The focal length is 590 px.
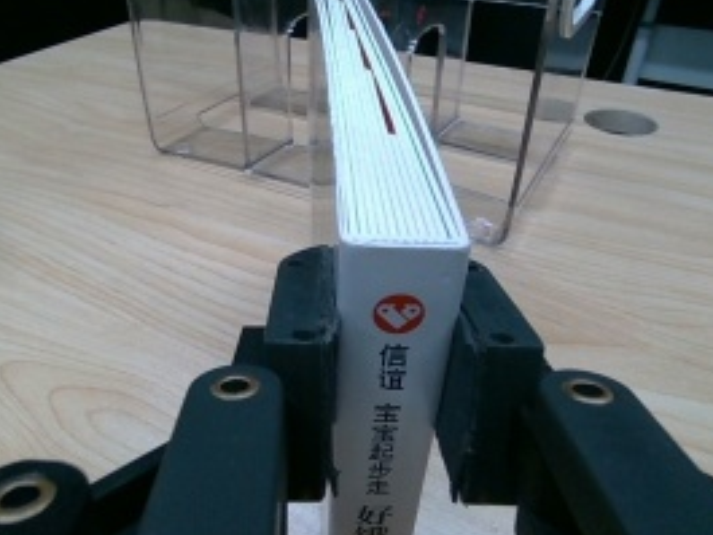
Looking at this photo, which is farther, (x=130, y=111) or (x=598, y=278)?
(x=130, y=111)

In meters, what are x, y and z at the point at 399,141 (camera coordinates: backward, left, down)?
(-0.094, -0.007, -0.020)

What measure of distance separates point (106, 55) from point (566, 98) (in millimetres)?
460

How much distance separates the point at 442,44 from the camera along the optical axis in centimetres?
36.6

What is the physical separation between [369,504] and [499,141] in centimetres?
34.5

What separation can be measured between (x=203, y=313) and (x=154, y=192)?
12.3cm

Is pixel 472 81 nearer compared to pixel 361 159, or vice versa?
pixel 361 159

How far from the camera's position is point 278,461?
0.058 meters

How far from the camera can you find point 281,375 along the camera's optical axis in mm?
74

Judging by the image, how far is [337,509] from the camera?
0.097 m

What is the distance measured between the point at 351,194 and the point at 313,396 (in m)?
0.028

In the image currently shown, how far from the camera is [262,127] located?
351 mm

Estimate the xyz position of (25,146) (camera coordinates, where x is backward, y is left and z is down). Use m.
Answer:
(-0.401, 0.233, -0.085)

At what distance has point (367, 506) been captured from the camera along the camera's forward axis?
0.097 metres

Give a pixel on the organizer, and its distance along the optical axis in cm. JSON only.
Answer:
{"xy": [219, 106], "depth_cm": 42.6}

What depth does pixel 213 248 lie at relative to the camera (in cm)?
29.7

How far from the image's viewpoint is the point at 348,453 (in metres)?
0.090

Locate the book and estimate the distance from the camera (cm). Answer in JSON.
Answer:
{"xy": [386, 159], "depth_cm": 8.9}

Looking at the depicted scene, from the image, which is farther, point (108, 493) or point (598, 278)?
point (598, 278)
